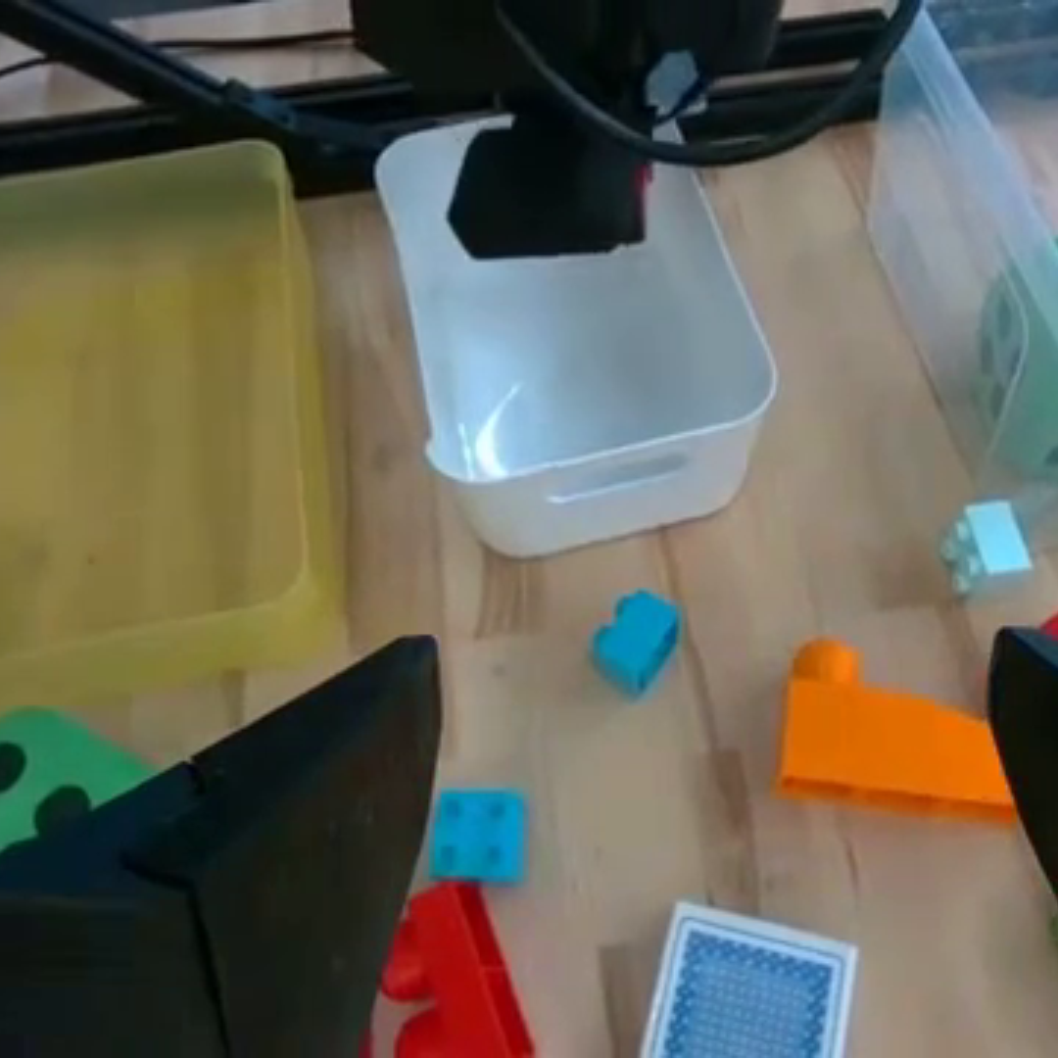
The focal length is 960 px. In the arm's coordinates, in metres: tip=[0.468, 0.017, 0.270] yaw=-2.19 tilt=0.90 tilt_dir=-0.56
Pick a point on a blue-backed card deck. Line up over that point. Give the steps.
Blue-backed card deck: at (753, 994)
Going straight down, the gripper lands at: (733, 957)
Offset right in the picture ≈ 0.006 m
Offset up in the picture ≈ -0.012 m
Picture right, in the arm's axes = (cos(yaw), sin(yaw)) = (cos(-2.19), sin(-2.19)) = (-0.580, -0.814)
Picture up, in the arm's axes = (-sin(yaw), cos(yaw)) = (0.814, -0.580)
Move = offset right * picture right + offset up * picture up = 0.006 * (-0.580, -0.814) + (-0.012) * (0.814, -0.580) = (-0.013, 0.002) m
Goal = tip + move = (0.468, 0.017) + (-0.013, 0.002) = (0.455, 0.019) m
Length of the move = sqrt((-0.013)^2 + 0.002^2) = 0.013 m
Lined up before the move (within 0.02 m)? 0.013 < 0.02, so yes
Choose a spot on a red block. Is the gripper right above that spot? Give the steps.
Red block: at (448, 968)
Going straight down, the gripper lands at: (733, 957)
Offset right in the picture ≈ -0.096 m
Offset up in the picture ≈ -0.005 m
Picture right, in the arm's axes = (cos(yaw), sin(yaw)) = (cos(-2.19), sin(-2.19)) = (-0.580, -0.814)
Picture up, in the arm's axes = (-sin(yaw), cos(yaw)) = (0.814, -0.580)
Move = offset right * picture right + offset up * picture up = -0.096 * (-0.580, -0.814) + (-0.005) * (0.814, -0.580) = (0.052, 0.081) m
Goal = tip + move = (0.468, 0.017) + (0.052, 0.081) = (0.520, 0.098) m
Length of the move = sqrt(0.052^2 + 0.081^2) = 0.096 m
Lined up (within 0.02 m)? 0.096 >= 0.02, so no
